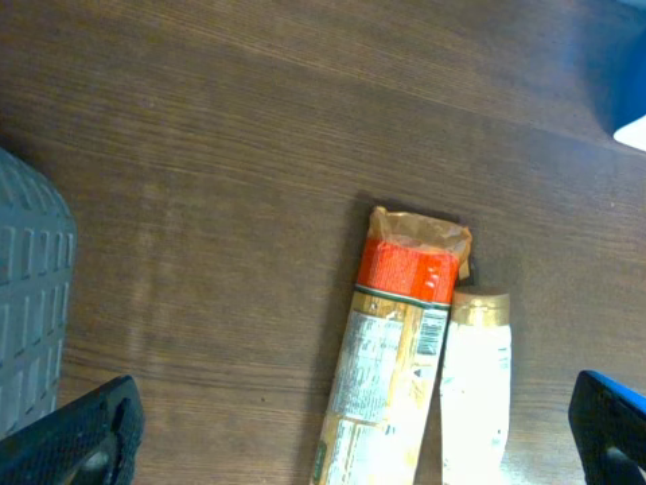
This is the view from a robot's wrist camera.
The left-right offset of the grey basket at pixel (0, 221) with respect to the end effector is sixteen centimetres to the left.
